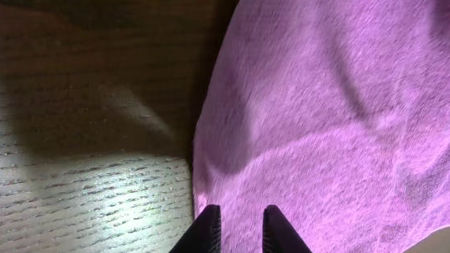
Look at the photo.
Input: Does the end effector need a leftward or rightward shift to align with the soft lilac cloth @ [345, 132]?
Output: right
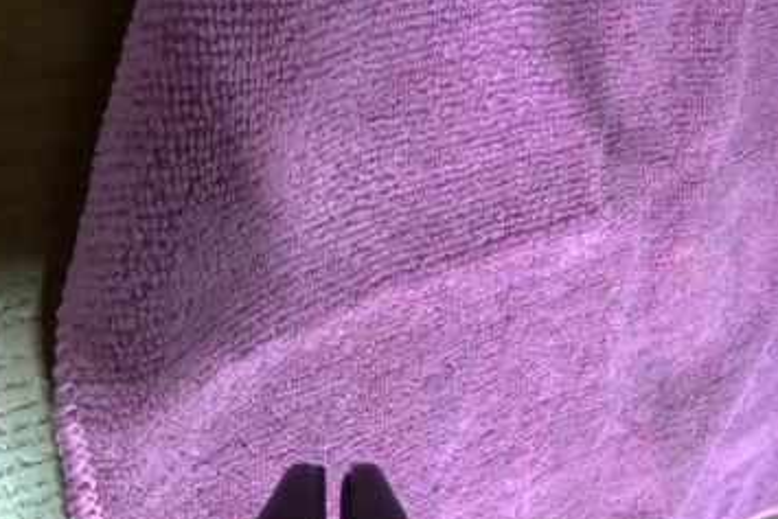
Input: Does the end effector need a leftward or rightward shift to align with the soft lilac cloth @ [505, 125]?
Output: right
